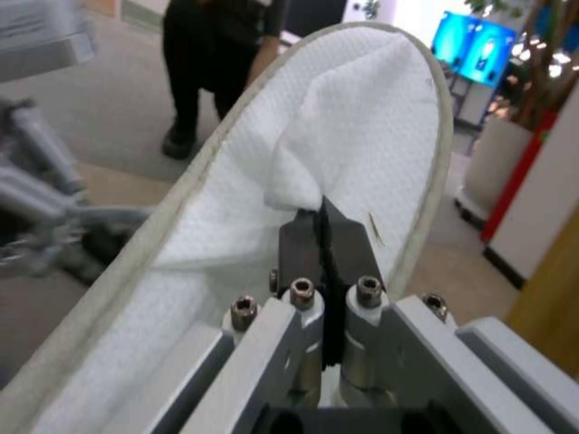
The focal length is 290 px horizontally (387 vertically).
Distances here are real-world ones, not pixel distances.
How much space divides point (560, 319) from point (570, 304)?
3.8 centimetres

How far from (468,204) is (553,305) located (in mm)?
1195

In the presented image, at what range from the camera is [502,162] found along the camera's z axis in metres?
1.594

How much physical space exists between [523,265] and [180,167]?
4.863 feet

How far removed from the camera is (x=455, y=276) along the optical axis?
3.489 feet

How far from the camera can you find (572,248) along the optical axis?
0.616 m

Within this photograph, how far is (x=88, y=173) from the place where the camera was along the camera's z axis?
33.75 inches

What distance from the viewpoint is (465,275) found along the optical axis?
1.091m

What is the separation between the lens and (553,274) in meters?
0.645

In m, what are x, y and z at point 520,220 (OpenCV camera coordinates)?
(1.055, 0.017, 1.295)

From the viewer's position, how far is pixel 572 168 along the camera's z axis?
3.731 feet

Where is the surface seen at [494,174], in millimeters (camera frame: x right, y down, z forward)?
(1181, -179, 1638)

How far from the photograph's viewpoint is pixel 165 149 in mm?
1084

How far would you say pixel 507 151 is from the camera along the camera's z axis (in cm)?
156.6

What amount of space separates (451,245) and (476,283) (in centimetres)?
20.9

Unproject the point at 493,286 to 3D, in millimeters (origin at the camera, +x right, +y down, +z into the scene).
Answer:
(786, 203, 1099)

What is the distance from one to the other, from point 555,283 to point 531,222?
30.61 inches
